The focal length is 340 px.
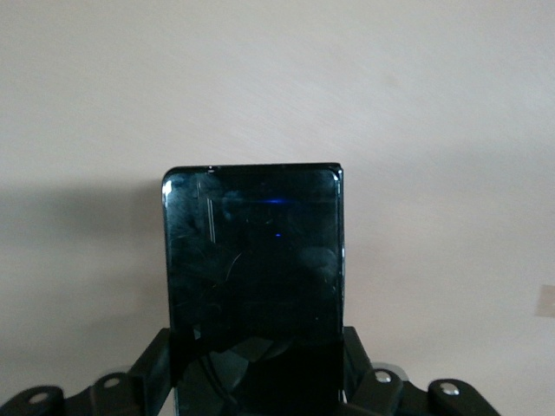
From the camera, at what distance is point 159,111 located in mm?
169

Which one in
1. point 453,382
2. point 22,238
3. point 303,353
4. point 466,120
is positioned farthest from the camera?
point 466,120

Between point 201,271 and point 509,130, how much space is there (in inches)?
8.13

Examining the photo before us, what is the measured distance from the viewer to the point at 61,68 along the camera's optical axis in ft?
0.517

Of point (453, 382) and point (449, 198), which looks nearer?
point (453, 382)

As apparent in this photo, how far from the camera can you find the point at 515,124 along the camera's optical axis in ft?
0.694

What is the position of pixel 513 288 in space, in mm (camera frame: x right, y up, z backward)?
(161, -53, -230)

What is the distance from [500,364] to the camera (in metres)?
0.237

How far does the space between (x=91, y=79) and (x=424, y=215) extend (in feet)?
0.650

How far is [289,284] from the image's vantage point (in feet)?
0.454

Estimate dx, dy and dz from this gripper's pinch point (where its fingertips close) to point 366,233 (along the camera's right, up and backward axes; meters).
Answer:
(0.062, 0.049, -0.038)

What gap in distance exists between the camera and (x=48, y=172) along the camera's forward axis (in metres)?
0.163

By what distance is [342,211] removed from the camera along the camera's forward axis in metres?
0.136

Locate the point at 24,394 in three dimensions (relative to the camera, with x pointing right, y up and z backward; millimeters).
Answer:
(-76, -55, -100)

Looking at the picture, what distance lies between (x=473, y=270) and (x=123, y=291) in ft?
0.708

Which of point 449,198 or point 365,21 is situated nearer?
point 365,21

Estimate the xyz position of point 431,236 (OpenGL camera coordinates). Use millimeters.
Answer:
(95, -15, -211)

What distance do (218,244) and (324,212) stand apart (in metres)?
0.045

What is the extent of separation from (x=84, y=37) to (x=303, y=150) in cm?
12.0

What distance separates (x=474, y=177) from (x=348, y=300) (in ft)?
0.366

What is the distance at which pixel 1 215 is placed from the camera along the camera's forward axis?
162 millimetres

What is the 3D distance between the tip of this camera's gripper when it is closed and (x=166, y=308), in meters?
0.057

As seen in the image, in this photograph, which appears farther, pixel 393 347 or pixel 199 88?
pixel 393 347

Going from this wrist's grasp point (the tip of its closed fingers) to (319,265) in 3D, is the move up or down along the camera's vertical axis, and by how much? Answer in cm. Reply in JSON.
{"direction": "up", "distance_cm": 4.0}

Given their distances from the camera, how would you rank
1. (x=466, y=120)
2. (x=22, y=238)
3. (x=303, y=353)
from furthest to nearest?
(x=466, y=120) → (x=22, y=238) → (x=303, y=353)

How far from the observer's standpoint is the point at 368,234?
20.2 cm

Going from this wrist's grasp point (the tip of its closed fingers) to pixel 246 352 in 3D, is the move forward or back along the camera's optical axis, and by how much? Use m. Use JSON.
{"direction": "back", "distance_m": 0.024}
